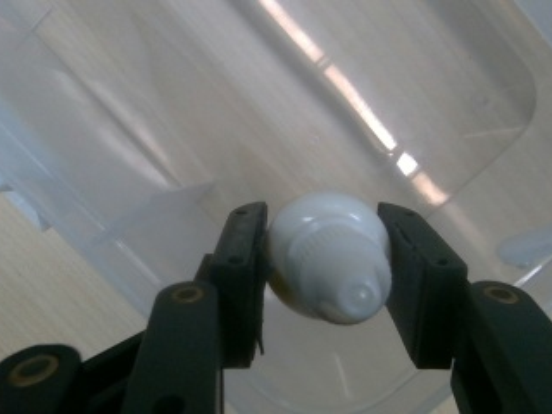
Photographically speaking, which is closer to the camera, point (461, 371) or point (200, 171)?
point (461, 371)

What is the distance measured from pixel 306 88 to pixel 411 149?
0.066m

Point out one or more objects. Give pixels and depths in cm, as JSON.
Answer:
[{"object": "small white bottle", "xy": [330, 257], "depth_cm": 7.5}]

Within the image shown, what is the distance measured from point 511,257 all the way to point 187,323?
211mm

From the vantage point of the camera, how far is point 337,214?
0.088 meters

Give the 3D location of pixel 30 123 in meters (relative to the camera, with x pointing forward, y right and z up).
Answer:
(0.206, -0.133, 0.046)

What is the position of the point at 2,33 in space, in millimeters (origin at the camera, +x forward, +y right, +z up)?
(200, -144, 92)

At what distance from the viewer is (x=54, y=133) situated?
0.206 m

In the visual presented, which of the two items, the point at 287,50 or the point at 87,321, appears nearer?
the point at 287,50

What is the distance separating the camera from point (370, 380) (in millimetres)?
222

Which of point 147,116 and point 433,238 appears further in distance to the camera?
point 147,116

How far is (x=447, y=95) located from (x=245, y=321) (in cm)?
17.9

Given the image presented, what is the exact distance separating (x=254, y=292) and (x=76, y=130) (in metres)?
0.175

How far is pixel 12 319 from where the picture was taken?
0.723 feet

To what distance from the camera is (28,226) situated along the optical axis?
0.212 m

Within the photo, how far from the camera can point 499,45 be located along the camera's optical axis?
0.640 ft

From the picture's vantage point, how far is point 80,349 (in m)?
0.222

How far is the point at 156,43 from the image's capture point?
7.84 inches
